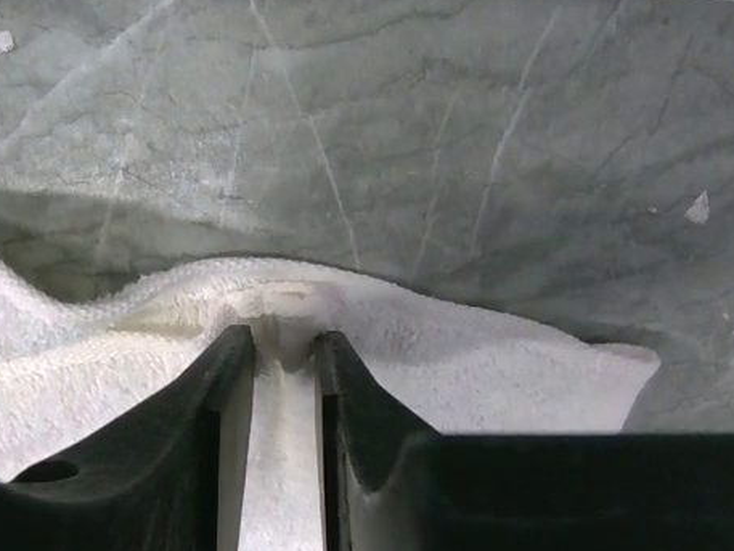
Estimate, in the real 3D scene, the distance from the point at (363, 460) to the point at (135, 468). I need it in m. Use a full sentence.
The segment joining the point at (363, 460) and the point at (135, 468) has a length of 0.025 meters.
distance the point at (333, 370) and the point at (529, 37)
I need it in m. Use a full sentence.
The segment joining the point at (333, 370) and the point at (529, 37) has a length of 0.065 meters.
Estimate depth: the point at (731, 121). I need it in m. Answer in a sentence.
The camera's distance to the point at (731, 121) comes out to 0.128 meters.
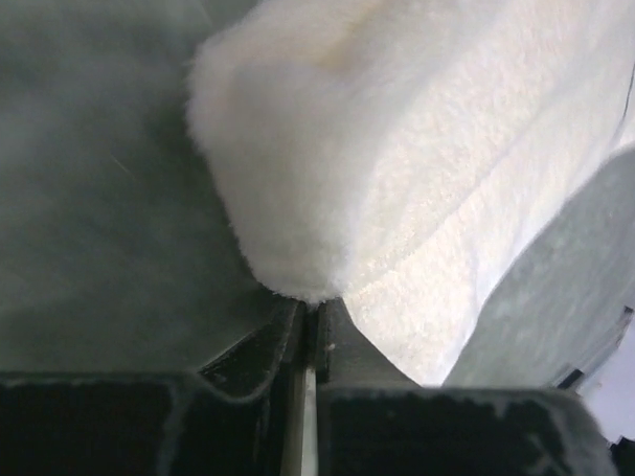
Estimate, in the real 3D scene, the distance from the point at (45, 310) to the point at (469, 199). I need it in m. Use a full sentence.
The segment joining the point at (45, 310) and the point at (469, 199) has a length of 0.157 meters.
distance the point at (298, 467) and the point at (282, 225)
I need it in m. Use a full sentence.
The segment joining the point at (298, 467) and the point at (282, 225) has a length of 0.068 meters.
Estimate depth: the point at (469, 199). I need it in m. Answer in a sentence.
The camera's distance to the point at (469, 199) comes out to 0.190 meters.
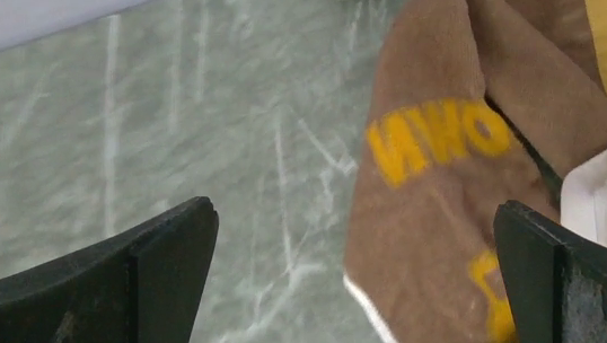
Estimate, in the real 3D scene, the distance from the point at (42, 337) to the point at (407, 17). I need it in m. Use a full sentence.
The segment joining the point at (42, 337) and the point at (407, 17) has a length of 0.234 meters.
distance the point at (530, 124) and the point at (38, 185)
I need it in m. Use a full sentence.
The segment joining the point at (530, 124) and the point at (38, 185) has a length of 0.309 meters.
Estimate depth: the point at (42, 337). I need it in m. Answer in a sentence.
The camera's distance to the point at (42, 337) comes out to 0.079 meters.
